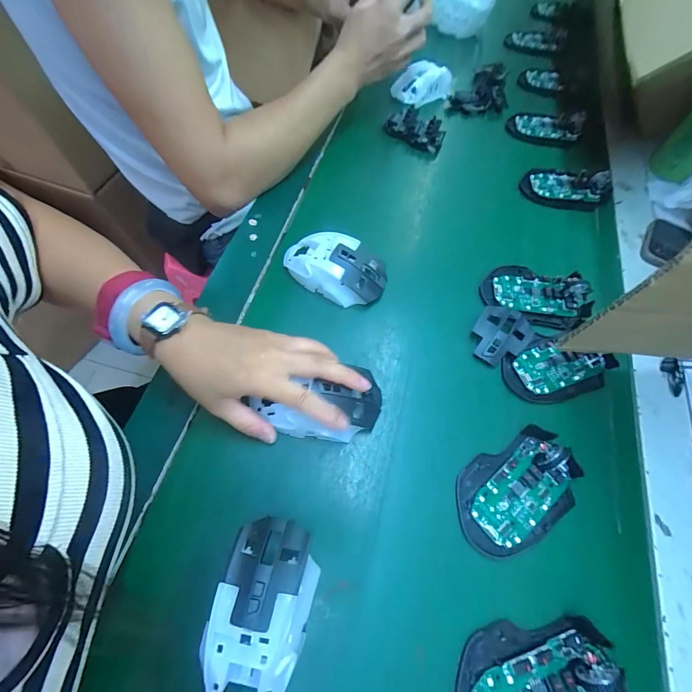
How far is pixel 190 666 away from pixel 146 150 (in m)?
0.56

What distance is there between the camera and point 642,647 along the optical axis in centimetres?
24.2

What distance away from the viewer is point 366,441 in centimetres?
29.8

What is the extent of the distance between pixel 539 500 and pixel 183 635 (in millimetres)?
297

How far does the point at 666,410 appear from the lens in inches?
12.73

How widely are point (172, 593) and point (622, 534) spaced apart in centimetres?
36.9

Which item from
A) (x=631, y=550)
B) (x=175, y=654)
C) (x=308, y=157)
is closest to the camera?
(x=175, y=654)

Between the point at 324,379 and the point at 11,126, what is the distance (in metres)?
0.96

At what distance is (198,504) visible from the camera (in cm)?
28.7

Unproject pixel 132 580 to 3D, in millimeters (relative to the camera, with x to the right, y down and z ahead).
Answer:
(-165, 182, 255)

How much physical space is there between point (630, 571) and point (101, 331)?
18.59 inches

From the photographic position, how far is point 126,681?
0.22 metres

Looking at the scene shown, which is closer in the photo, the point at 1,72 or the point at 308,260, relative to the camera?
the point at 308,260

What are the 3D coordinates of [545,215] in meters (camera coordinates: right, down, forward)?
(0.261, -0.171, 0.430)

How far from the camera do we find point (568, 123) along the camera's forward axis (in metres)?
0.49

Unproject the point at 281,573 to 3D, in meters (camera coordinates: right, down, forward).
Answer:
(-0.045, 0.158, 0.229)

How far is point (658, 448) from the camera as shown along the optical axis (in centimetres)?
30.9

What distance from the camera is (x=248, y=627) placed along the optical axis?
209 mm

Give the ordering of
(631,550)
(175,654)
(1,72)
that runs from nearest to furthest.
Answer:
(175,654), (631,550), (1,72)

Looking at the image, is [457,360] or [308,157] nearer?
[457,360]

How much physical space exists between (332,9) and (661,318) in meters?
0.60

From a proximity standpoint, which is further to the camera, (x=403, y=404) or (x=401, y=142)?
(x=401, y=142)

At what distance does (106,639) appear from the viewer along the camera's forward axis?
0.761 feet
